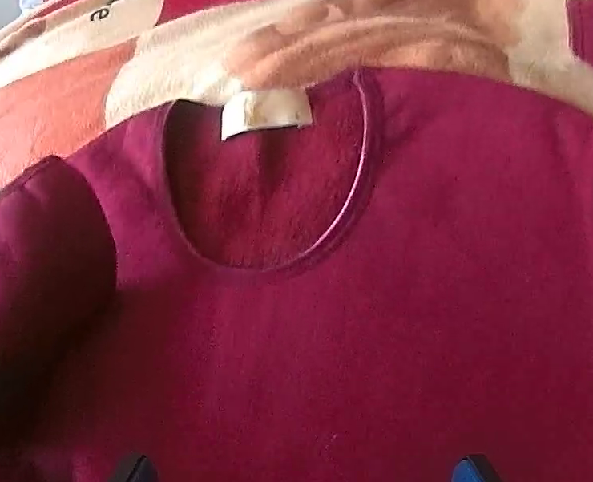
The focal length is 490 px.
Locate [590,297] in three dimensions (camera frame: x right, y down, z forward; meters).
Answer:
(0.105, 0.016, 0.154)

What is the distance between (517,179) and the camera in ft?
0.60

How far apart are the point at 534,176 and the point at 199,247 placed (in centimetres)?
14.7

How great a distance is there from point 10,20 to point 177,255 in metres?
1.38

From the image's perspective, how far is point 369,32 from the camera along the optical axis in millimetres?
242

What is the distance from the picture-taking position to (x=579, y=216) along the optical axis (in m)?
0.17

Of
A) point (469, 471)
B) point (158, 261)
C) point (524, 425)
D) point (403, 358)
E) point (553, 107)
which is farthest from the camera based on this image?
point (158, 261)

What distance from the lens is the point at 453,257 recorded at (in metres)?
0.18

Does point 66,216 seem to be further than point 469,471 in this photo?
Yes

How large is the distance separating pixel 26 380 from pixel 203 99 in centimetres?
16.7

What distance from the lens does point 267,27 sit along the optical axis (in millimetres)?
281

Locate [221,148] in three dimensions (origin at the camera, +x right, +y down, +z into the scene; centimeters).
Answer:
(-3.6, -4.6, 23.7)

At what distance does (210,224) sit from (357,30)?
0.13m

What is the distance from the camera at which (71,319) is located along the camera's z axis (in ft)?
0.64

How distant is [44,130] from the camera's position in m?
0.29

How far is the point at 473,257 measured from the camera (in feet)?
0.58

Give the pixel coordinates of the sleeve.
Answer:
(27, 263)
